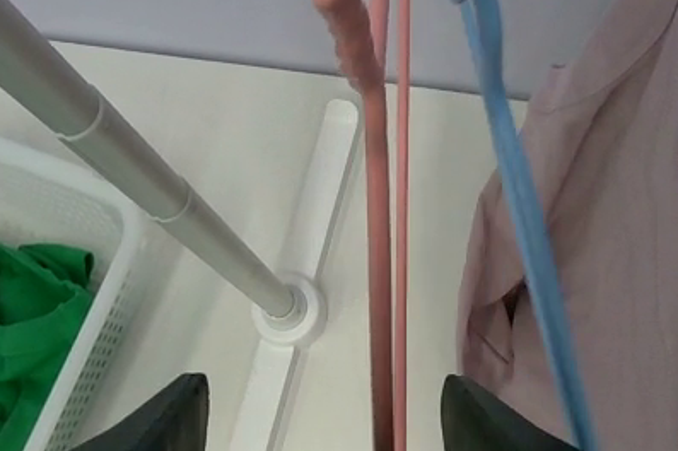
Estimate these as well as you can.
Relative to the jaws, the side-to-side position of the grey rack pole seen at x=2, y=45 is 3 in left.
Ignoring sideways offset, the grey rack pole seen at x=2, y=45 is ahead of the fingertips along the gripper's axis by 4 in.
